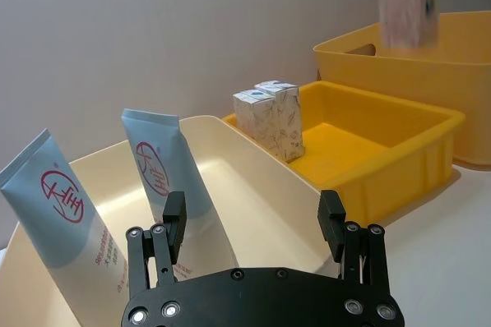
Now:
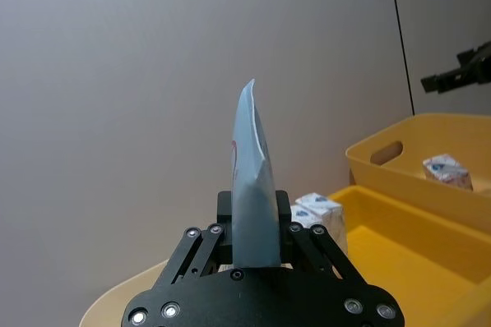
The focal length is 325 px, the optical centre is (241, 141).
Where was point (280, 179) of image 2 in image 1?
[244, 70]
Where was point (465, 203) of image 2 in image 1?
[417, 75]
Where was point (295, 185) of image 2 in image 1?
[260, 78]
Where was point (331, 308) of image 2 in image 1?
on the gripper
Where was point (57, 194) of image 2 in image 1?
[5, 58]
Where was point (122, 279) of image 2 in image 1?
[79, 155]
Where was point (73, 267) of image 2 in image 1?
[27, 137]
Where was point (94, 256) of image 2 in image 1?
[48, 129]
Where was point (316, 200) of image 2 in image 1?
[274, 83]
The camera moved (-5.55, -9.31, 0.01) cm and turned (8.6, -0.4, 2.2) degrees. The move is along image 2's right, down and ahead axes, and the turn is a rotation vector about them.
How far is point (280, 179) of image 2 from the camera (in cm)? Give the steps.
Match in image 1: (244, 70)
Lens distortion: small
With the camera's turn undone = (244, 70) rotated by (-8.6, 0.4, -2.2) degrees = (244, 120)
Shift in y = 120 − 179 = -59 px
Pixels from centre = 120 − 141 = -21 px
Depth = (focal length × move down − pixels from centre × move ahead) / shift = (325 × (-9.31) − (-21) × 0.01) / (-59) = (-3025.75 − (-0.21)) / (-59) = -3025.54 / (-59) = 51.3 cm
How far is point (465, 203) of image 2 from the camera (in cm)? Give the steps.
Match in image 1: (417, 75)
Lens distortion: small
With the camera's turn undone = (417, 75) rotated by (-8.6, 0.4, -2.2) degrees = (415, 118)
Shift in y = 118 − 203 = -85 px
Pixels from centre = 118 − 141 = -23 px
Depth = (focal length × move down − pixels from centre × move ahead) / shift = (325 × (-9.31) − (-23) × 0.01) / (-85) = (-3025.75 − (-0.23)) / (-85) = -3025.52 / (-85) = 35.6 cm
